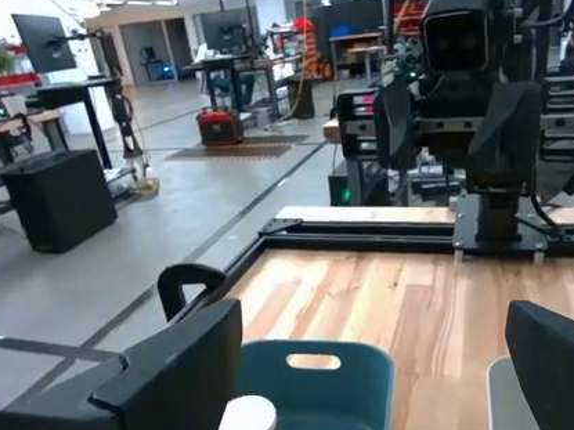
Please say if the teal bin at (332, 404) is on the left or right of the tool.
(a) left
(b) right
a
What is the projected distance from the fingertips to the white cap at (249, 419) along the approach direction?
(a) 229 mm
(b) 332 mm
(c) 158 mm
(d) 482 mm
c
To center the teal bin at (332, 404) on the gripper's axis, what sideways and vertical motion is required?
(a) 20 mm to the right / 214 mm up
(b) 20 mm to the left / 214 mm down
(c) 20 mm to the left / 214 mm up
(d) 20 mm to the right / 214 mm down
b
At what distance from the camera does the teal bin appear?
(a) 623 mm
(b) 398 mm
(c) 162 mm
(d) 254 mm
b
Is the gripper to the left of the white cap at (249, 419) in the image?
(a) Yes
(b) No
b
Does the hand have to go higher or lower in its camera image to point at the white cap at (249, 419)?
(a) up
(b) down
b
